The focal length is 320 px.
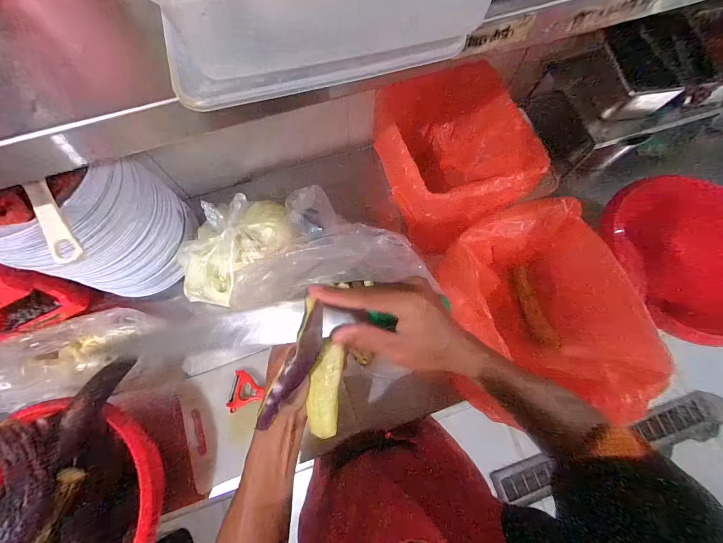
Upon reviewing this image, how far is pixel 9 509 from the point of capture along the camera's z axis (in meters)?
0.374

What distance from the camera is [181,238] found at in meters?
0.606

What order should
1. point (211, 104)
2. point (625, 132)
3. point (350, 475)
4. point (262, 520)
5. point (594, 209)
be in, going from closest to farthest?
point (211, 104) < point (262, 520) < point (350, 475) < point (625, 132) < point (594, 209)

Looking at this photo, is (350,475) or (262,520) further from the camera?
(350,475)

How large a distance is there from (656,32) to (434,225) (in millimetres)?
502

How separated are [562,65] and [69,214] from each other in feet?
2.995

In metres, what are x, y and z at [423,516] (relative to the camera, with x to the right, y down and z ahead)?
(0.082, 0.322, 0.418)

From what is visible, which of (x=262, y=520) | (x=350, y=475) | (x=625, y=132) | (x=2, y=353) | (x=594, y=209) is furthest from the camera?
(x=594, y=209)

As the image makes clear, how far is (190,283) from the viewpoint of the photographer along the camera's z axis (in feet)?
1.925

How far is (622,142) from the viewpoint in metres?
0.678

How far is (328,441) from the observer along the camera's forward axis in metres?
0.580

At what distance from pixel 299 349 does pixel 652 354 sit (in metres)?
0.511

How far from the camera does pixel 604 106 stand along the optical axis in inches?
24.48

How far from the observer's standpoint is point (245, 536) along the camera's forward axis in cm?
32.5

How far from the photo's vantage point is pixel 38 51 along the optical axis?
0.324 m

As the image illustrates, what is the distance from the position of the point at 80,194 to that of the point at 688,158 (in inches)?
52.39

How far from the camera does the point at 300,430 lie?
1.088 feet

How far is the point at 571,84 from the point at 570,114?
0.057 m

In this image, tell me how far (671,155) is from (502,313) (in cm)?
76.8

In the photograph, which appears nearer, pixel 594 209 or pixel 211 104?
pixel 211 104

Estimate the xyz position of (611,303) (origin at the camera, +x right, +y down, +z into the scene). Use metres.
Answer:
(0.389, 0.049, 0.495)

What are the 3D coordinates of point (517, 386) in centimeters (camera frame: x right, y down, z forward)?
(14.5, 10.6, 29.4)

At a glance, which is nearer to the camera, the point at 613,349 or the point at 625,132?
the point at 613,349
